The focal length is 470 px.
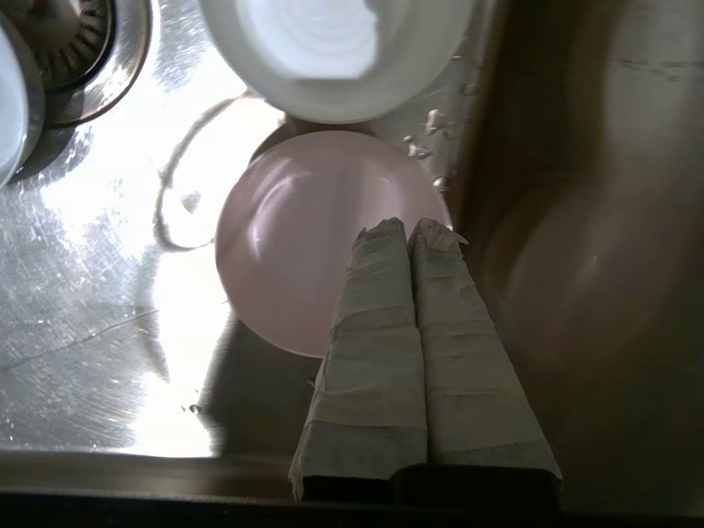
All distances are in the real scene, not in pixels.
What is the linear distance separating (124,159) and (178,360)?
126 millimetres

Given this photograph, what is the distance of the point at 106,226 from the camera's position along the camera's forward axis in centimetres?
27.2

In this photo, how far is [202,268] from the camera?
0.940ft

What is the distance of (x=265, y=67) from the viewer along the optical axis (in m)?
0.243

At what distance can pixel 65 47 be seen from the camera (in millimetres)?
239

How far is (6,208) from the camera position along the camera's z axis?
26.1cm

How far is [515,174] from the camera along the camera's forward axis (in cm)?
23.6

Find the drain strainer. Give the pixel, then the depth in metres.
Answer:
(72,37), 0.238 metres

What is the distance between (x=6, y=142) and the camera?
24.3 centimetres

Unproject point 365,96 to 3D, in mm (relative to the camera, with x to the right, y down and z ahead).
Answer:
(7, -89, 251)

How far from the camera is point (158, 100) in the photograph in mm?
257

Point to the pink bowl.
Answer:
(300,248)

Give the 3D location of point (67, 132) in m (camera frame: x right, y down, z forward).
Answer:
(-0.153, -0.071, 0.255)

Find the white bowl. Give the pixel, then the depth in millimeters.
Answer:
[328,58], 251 millimeters

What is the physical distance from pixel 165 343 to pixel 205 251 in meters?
0.066

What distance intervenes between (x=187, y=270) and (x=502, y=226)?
0.603 ft

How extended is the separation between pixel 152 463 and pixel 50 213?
169mm
